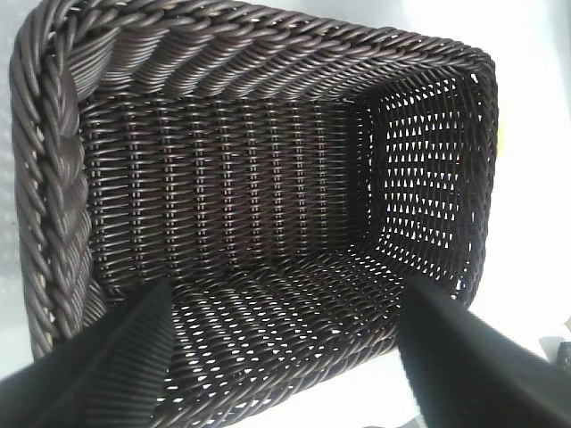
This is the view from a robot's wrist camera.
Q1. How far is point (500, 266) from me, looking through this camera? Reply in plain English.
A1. Around 56.7 cm.

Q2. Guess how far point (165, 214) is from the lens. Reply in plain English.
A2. Somewhere near 28.3 cm.

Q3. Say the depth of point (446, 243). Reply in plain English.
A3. I'd say 32.4 cm.

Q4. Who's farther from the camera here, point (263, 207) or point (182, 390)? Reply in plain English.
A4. Point (263, 207) is the farther one.

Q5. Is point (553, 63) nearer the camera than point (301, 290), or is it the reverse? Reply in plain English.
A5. Point (301, 290) is closer.

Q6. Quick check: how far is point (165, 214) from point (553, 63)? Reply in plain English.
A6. Roughly 53.5 cm in a straight line.

